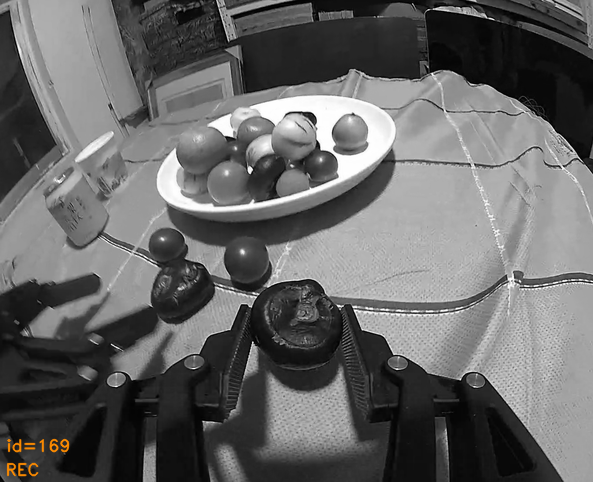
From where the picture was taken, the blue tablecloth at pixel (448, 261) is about 6.3 in away.
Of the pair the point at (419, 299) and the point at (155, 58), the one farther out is the point at (155, 58).
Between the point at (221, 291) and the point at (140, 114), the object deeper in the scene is the point at (140, 114).
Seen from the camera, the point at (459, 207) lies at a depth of 7.5 in.
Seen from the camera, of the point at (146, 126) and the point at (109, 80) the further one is the point at (109, 80).
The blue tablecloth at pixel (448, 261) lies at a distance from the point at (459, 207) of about 2.4 in.
